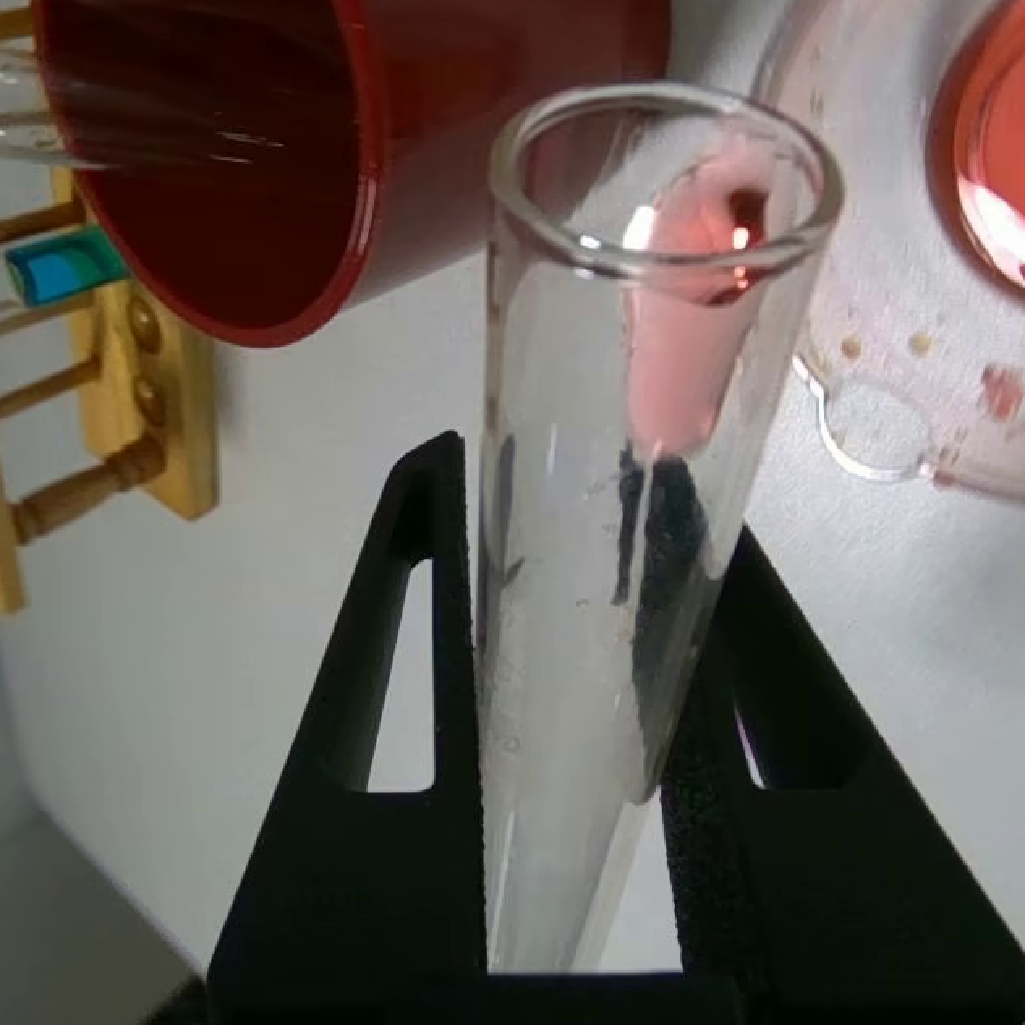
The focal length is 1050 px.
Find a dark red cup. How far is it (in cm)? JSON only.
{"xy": [318, 127], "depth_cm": 20.3}
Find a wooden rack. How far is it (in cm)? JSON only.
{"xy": [138, 373], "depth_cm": 35.8}
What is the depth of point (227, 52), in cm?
18.8
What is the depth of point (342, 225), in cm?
20.1
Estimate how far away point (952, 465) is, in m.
0.16
